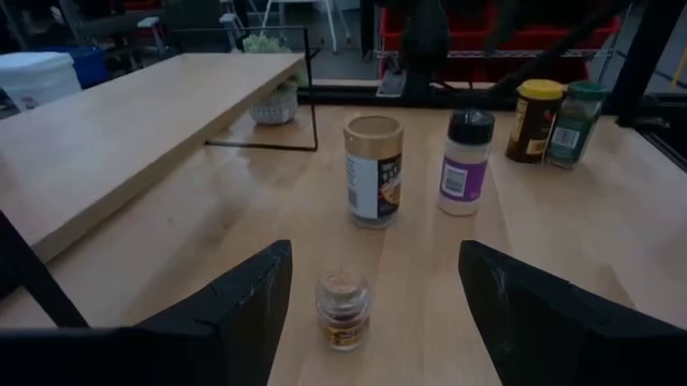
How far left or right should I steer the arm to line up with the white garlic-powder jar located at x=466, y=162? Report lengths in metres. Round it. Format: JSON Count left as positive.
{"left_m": -0.11}
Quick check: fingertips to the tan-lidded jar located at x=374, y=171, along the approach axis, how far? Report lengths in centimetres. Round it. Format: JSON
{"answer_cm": 23}
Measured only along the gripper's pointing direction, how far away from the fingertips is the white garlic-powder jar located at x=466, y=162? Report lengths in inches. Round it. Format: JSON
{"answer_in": 10}
